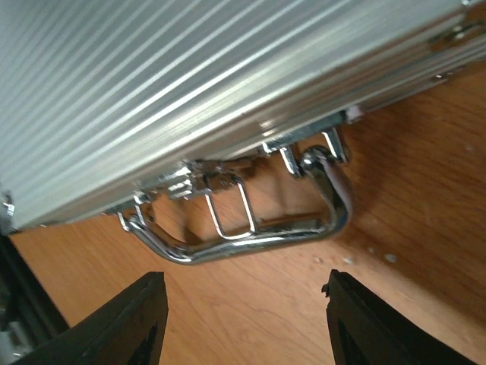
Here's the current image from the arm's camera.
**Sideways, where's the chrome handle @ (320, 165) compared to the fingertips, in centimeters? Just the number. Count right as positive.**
+2.2

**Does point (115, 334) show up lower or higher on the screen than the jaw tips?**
lower

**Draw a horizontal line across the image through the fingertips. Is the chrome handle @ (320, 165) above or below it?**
above

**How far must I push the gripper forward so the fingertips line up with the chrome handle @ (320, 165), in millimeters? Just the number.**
14

